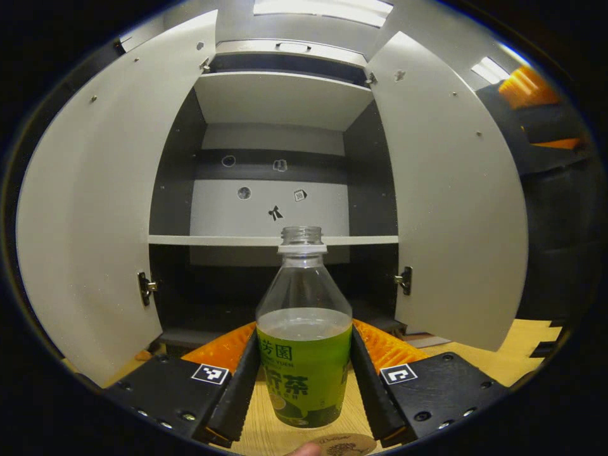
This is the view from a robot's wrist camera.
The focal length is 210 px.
> How much extra distance from the camera does the surface at [294, 162] have compared with the surface at [171, 201]? (in inches) Round it. Number only.
9
> Find the distance between the surface at [294, 162] and the cabinet located at [275, 209]. (in inches) Round it. Number only.
7
> How far off is the cabinet located at [275, 209] from whoever took this picture? (in inches) Round it. Number only.
23
> How far does the camera sit from the surface at [319, 85]? (in inches) Round it. Number only.
16
> Find the distance between the surface at [281, 220] and the camera. (in inches) Round it. Number only.
24
